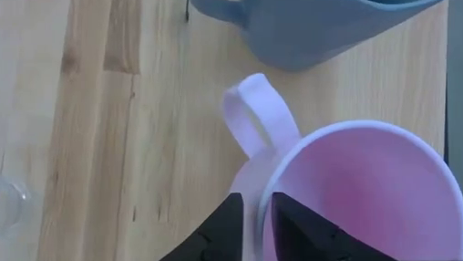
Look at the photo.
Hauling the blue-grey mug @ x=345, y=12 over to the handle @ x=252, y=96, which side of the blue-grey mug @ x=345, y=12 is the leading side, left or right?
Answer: left
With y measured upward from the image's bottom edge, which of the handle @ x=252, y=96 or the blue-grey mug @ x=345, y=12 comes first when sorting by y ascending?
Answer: the handle
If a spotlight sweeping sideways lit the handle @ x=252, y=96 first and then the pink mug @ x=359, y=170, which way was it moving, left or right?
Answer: right
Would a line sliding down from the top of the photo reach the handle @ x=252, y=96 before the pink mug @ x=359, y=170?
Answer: yes
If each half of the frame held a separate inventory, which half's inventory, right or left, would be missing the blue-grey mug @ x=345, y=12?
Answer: left
